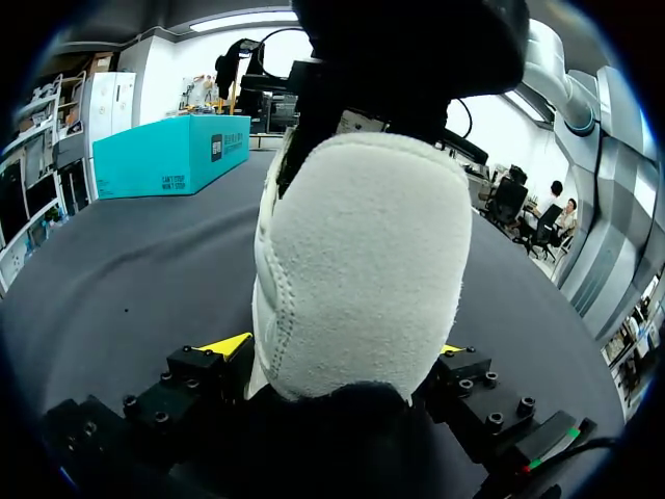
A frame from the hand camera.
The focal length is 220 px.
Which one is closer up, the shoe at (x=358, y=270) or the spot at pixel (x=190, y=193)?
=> The shoe at (x=358, y=270).
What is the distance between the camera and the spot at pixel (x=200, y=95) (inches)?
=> 83 inches.
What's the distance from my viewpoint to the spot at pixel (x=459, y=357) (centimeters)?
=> 7 centimeters.
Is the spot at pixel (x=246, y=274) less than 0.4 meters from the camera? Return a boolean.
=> True
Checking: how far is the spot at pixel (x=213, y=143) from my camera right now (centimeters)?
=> 35 centimeters.
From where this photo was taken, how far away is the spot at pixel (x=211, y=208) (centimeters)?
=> 28 centimeters.
